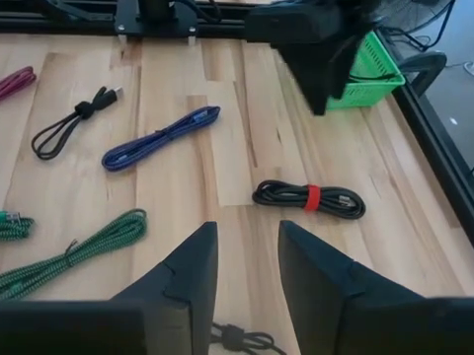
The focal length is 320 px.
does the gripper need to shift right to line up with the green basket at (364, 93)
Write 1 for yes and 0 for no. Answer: 1
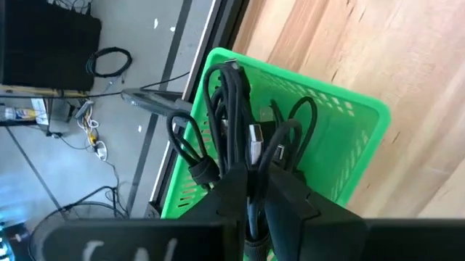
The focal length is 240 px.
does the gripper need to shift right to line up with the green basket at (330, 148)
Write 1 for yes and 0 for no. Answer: 1
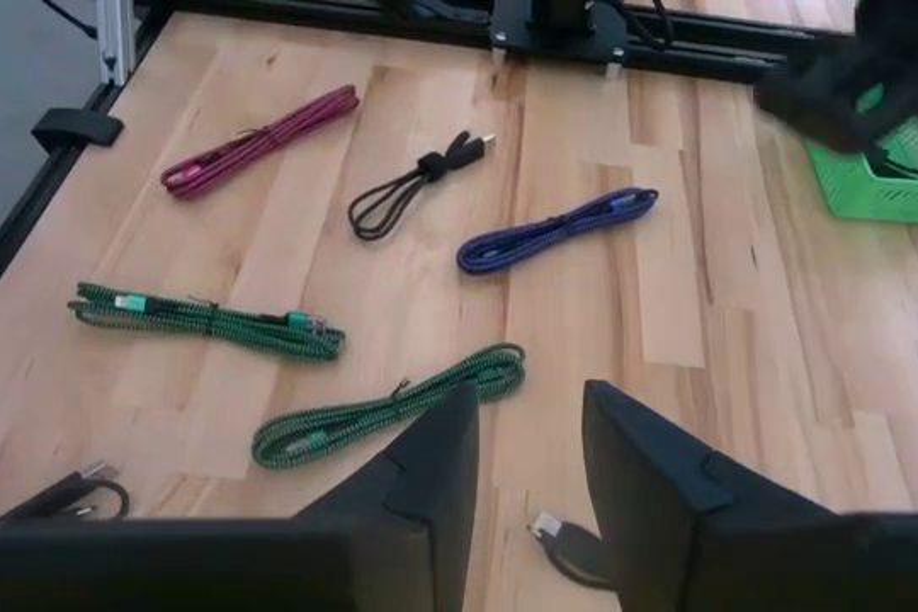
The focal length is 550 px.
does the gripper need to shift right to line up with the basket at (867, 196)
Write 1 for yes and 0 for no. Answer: 1
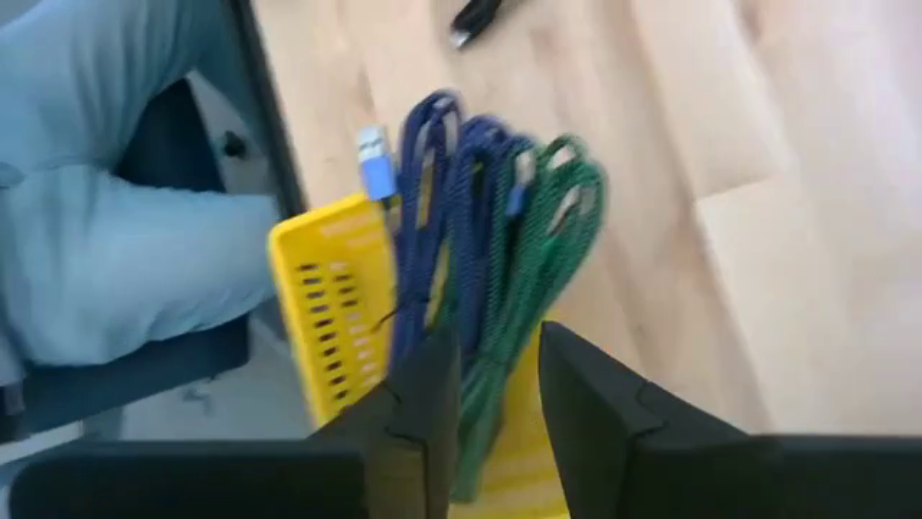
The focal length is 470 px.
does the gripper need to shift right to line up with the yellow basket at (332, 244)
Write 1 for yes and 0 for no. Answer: 0
